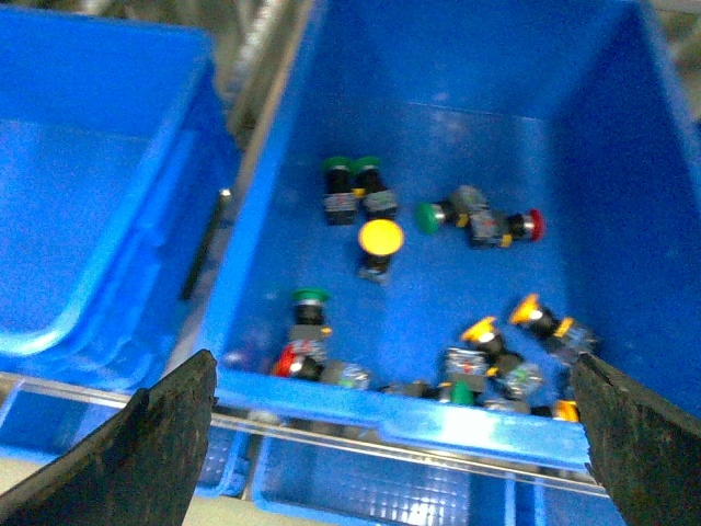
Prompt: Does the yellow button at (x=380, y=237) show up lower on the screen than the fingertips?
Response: No.

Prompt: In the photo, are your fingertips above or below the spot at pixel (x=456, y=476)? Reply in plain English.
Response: The fingertips appear above the spot at pixel (x=456, y=476) in the photo.

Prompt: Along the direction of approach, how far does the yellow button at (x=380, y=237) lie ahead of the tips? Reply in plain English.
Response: Approx. 31.5 centimeters.

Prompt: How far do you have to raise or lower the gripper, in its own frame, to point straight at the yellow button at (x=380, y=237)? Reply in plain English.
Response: Move 12.1 centimeters down.

